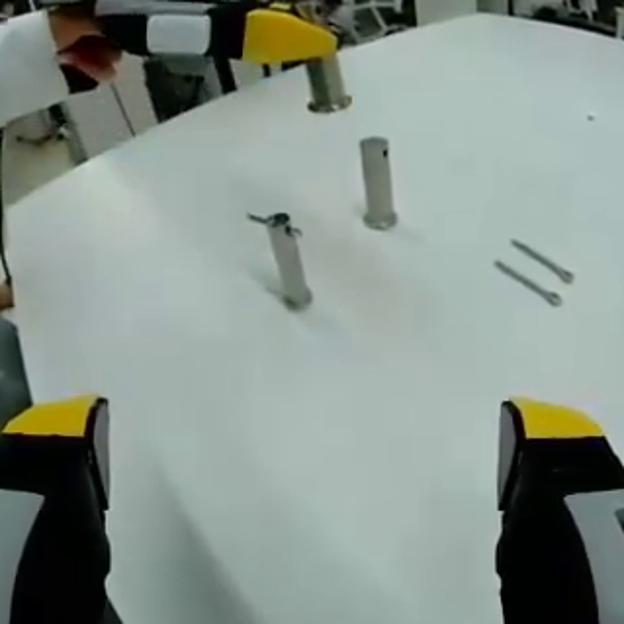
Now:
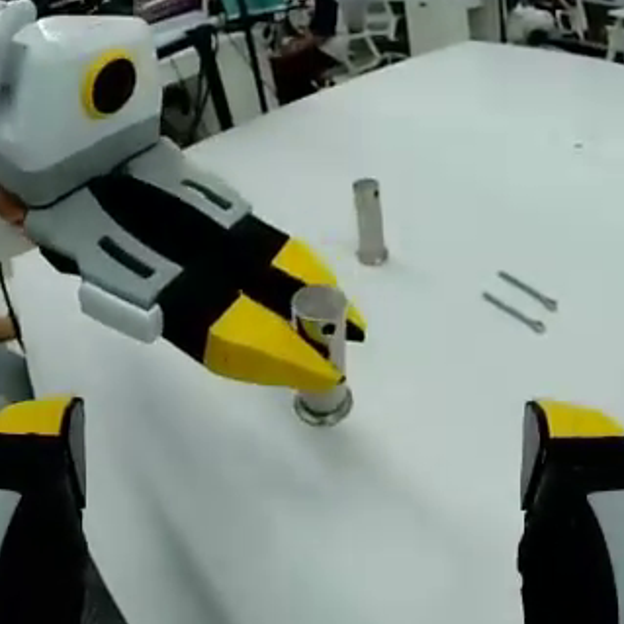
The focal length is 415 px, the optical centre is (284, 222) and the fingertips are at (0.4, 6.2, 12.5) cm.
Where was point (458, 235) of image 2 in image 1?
[469, 201]
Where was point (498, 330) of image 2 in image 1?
[511, 302]
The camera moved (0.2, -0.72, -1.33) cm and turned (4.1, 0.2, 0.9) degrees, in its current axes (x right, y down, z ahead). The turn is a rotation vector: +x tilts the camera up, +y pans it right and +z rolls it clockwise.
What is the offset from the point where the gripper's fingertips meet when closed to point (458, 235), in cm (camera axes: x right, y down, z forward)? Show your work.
Match in image 1: (469, 201)
Lens distortion: too large to triangulate
Depth ~ 32.0 cm
Right of the camera ~ 14.3 cm
Down from the camera ~ 1.1 cm
Offset = (right, down, depth) - fingertips = (14.3, 1.1, 32.0) - (0.4, 6.2, 12.5) = (13.9, -5.1, 19.5) cm
Between the fingers? no
